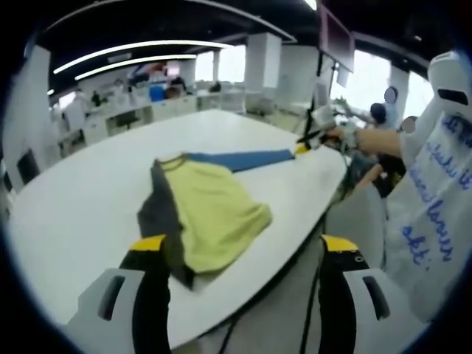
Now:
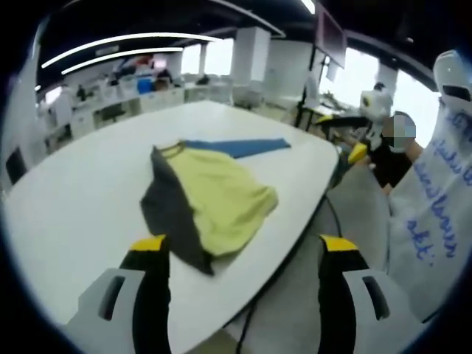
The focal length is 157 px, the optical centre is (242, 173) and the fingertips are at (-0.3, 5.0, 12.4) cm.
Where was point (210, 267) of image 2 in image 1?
[192, 282]
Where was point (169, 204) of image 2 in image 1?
[161, 218]
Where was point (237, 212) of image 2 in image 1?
[225, 230]
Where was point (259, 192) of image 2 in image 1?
[251, 210]
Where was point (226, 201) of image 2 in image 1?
[216, 218]
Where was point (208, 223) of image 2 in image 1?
[193, 241]
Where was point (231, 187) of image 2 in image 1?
[224, 204]
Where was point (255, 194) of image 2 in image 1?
[246, 212]
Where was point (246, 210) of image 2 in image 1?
[235, 229]
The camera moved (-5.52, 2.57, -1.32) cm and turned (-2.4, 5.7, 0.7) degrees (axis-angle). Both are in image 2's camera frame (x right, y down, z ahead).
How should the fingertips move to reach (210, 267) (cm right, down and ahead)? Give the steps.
Match in image 1: (192, 282)
Lens distortion: too large to triangulate
Estimated depth ≈ 23.1 cm
Right of the camera ≈ -5.4 cm
Down from the camera ≈ 16.1 cm
From the fingertips = (right, down, depth) - fingertips = (-5.4, 16.1, 23.1) - (-0.3, 5.0, 12.4) = (-5.1, 11.1, 10.7) cm
Between the fingers? no
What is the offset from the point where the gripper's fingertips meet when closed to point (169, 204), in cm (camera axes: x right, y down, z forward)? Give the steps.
Match in image 1: (161, 218)
Lens distortion: too large to triangulate
Estimated depth ≈ 31.8 cm
Right of the camera ≈ -16.1 cm
Down from the camera ≈ 7.0 cm
From the fingertips = (right, down, depth) - fingertips = (-16.1, 7.0, 31.8) - (-0.3, 5.0, 12.4) = (-15.8, 2.0, 19.4) cm
Between the fingers? no
